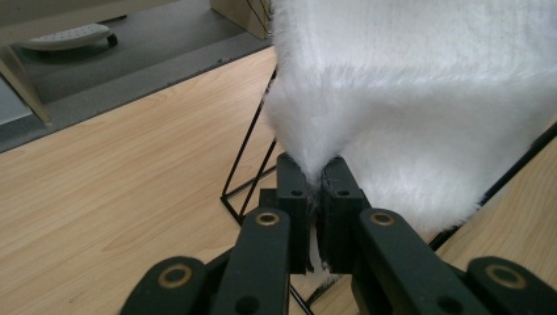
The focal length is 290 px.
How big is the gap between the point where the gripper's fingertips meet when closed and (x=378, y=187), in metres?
0.035

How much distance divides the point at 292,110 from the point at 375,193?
55 millimetres

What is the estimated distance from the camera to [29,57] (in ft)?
4.738

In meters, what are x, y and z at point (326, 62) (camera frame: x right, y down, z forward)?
(0.017, -0.034, 0.102)

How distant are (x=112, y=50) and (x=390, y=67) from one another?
5.813ft

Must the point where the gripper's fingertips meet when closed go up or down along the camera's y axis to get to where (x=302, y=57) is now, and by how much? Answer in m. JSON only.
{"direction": "up", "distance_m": 0.043}

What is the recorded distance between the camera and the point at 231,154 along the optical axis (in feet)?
1.058

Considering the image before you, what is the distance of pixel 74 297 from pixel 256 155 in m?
0.203

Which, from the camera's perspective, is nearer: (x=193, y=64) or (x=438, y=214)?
(x=438, y=214)

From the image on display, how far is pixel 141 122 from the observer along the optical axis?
0.351 metres

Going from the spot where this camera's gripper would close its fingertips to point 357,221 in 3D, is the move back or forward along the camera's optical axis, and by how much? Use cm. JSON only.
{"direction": "back", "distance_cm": 4.5}

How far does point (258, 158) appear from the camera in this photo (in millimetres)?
320

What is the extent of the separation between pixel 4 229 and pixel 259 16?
1544 mm

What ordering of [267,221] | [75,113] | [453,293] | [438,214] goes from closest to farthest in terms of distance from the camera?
[453,293]
[267,221]
[438,214]
[75,113]

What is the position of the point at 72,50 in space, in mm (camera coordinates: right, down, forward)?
(-1092, -569, 1498)

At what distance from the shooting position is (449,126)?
0.115 meters

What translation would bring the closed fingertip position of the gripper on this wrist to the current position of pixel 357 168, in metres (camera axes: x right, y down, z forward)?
(0.023, -0.003, 0.004)

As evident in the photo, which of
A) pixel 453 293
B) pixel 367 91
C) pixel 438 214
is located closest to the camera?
pixel 453 293

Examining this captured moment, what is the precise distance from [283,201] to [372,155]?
0.055 metres

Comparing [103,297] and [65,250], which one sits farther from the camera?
[65,250]

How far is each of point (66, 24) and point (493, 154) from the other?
1.333 metres

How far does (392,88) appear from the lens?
0.103 metres

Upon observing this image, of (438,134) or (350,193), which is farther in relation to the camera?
(438,134)

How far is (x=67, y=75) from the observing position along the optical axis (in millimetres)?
1362

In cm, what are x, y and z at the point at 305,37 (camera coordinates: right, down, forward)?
(1.0, -4.3, 10.2)

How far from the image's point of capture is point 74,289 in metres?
0.225

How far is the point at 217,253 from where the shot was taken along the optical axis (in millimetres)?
248
